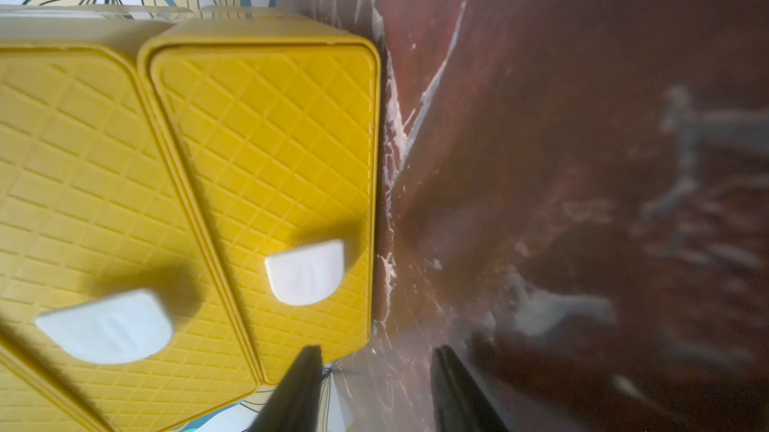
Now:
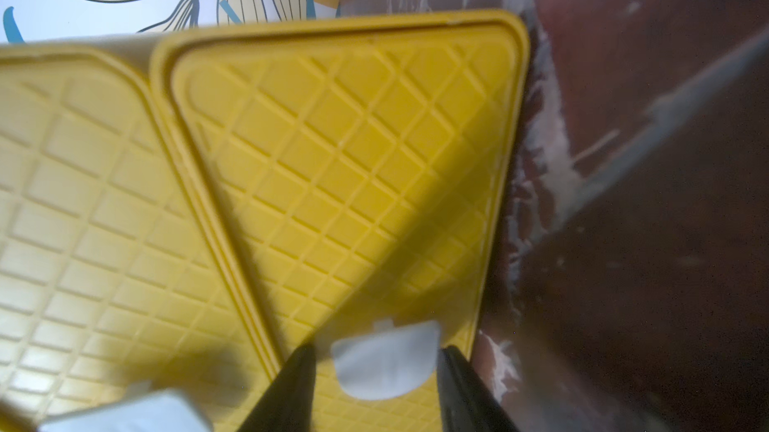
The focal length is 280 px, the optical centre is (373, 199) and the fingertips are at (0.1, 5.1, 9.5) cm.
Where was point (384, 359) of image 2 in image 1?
[305, 269]
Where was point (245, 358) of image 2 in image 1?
[199, 272]
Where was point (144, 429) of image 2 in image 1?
[120, 322]
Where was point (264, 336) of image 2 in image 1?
[215, 256]
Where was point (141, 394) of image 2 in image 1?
[119, 292]
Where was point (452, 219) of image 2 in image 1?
[346, 168]
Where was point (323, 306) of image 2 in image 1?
[258, 233]
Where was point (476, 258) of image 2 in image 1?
[366, 196]
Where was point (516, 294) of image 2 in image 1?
[390, 218]
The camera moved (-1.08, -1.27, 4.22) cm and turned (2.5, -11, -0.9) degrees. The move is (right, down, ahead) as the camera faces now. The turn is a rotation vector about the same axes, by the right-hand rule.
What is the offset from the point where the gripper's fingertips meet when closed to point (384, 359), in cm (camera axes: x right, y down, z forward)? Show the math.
Same point in image 1: (305, 269)
Lens distortion: small
Without the rotation = (305, 269) rotated by (-2.5, 11, 0.9) degrees = (358, 279)
Shift in y = 279 - 359 = -80 px
Pixels from centre = 279 - 199 = 80 px
Depth = (focal length * move down - pixels from centre * move ahead) / shift = (280 * (-1.27) - 80 * 4.22) / (-80) = (-355.6 - 337.6) / (-80) = -693.2 / (-80) = 8.7 cm
Right of the camera ~ 0.3 cm
Down from the camera ~ 4.6 cm
Offset = (right, down, depth) - fingertips = (0.3, 4.6, 8.7) - (0.1, 5.1, 9.5) = (0.2, -0.5, -0.8) cm
Would closing now pinch that exact spot? yes
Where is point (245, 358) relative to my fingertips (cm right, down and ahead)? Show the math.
Same point in image 1: (199, 272)
Lens distortion: small
Without the rotation = (199, 272) rotated by (-2.5, 11, 0.9) degrees = (264, 276)
Shift in y = 276 - 358 = -82 px
Pixels from centre = 276 - 199 = 77 px
Depth = (focal length * move down - pixels from centre * move ahead) / shift = (280 * (-1.27) - 77 * 4.22) / (-82) = (-355.6 - 324.94) / (-82) = -680.54 / (-82) = 8.3 cm
Right of the camera ~ -3.8 cm
Down from the camera ~ 4.4 cm
Offset = (right, down, depth) - fingertips = (-3.8, 4.4, 8.3) - (0.1, 5.1, 9.5) = (-3.9, -0.7, -1.2) cm
Would closing now pinch that exact spot? maybe
